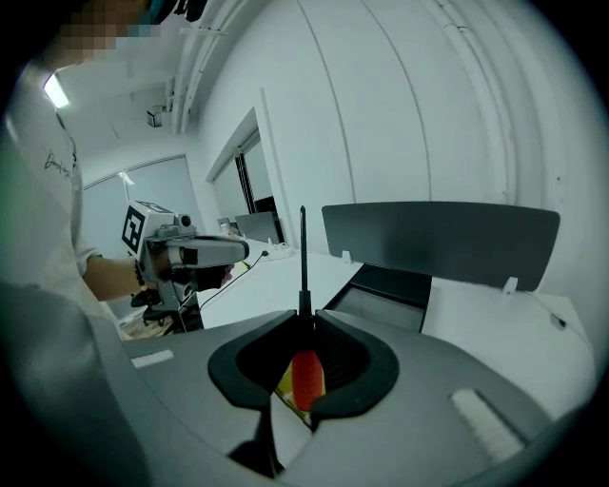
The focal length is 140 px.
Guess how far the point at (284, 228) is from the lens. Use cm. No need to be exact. 99
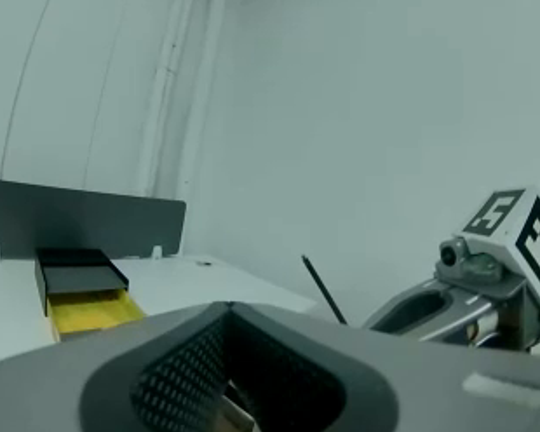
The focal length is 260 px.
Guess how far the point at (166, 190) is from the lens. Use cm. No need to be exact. 113
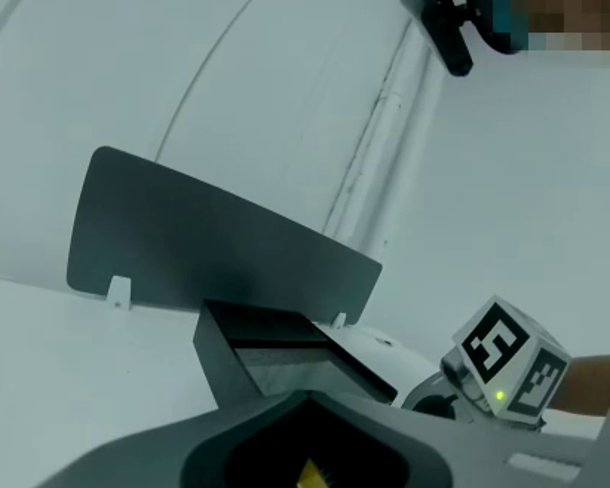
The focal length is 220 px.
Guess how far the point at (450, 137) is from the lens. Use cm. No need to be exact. 88
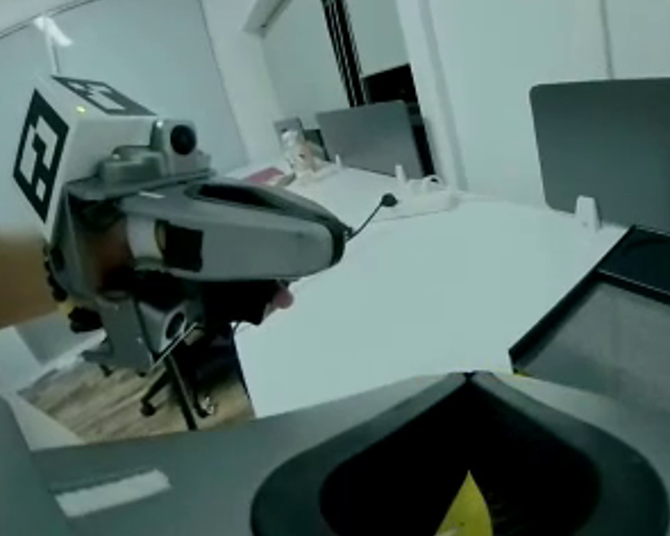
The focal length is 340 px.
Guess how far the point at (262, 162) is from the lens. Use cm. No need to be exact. 280
